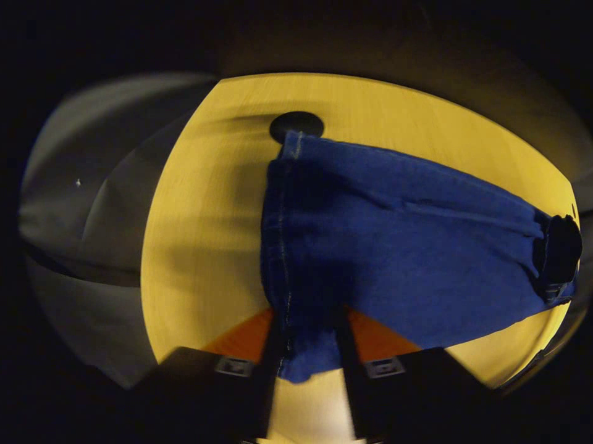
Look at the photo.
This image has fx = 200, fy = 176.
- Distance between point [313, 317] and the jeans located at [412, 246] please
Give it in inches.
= 3.6
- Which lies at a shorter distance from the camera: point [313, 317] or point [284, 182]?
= point [313, 317]
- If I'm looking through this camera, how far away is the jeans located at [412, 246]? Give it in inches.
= 4.9
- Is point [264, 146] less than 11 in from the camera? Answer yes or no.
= yes
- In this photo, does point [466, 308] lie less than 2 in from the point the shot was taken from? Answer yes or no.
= no
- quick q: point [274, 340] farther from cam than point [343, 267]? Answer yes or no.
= no
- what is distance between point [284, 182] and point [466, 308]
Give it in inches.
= 7.9
